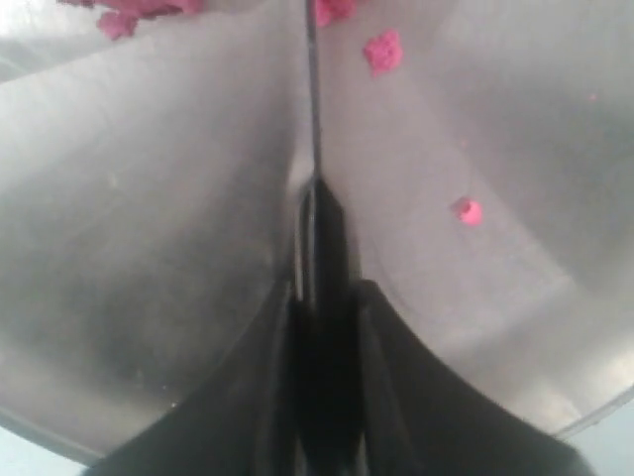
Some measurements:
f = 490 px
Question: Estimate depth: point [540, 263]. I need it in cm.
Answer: Maybe 14.0cm.

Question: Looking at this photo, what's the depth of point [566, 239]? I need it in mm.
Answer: I'd say 140mm.

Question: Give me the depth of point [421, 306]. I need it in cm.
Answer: Maybe 13.8cm.

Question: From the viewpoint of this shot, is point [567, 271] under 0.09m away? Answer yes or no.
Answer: no

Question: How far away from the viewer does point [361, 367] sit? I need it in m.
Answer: Maybe 0.085m.

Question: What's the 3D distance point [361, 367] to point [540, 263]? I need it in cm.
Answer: Close to 8.0cm.

